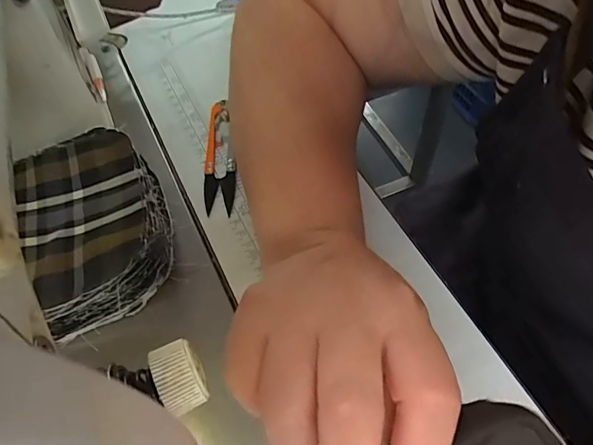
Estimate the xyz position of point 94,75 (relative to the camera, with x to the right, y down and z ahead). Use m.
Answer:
(-0.163, -0.119, 0.366)

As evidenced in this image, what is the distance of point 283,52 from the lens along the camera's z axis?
1.049 feet

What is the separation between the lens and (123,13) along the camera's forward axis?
387mm

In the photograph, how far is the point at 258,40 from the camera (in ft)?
0.975

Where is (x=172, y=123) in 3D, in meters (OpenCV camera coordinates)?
(-0.096, -0.077, 0.353)

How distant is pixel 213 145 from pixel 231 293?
119mm

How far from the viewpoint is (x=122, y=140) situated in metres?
0.293

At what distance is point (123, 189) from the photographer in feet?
0.939

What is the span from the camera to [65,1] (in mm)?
338

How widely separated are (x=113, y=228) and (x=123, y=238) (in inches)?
0.58

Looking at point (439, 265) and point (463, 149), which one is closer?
point (439, 265)

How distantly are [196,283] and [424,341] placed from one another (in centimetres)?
17.2

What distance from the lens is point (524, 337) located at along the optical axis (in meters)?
0.325

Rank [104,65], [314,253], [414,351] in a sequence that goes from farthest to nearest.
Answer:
[104,65], [314,253], [414,351]

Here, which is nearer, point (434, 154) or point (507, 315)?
point (507, 315)

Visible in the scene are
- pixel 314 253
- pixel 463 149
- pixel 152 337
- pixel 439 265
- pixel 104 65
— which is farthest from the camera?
pixel 463 149

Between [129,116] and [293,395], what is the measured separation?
1.057ft

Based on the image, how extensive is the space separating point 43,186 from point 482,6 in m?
0.282

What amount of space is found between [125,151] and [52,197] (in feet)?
0.179

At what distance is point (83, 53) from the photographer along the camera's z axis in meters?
0.363

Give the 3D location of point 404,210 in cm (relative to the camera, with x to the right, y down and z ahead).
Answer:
(11.7, -1.3, 49.2)

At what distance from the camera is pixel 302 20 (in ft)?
1.047

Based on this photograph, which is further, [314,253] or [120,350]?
[120,350]
